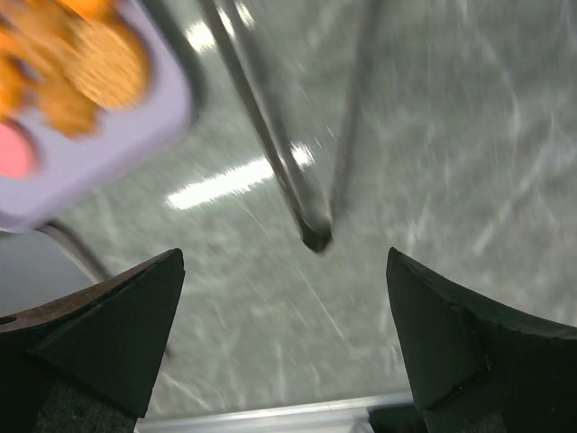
Gust hitting the lavender tray at (77, 166) on its outward-facing side: would it move left or right in the photo?

Right.

Suppose you trimmed away the right half of the picture. Would most of the lavender tray at (77, 166) remain?

Yes.

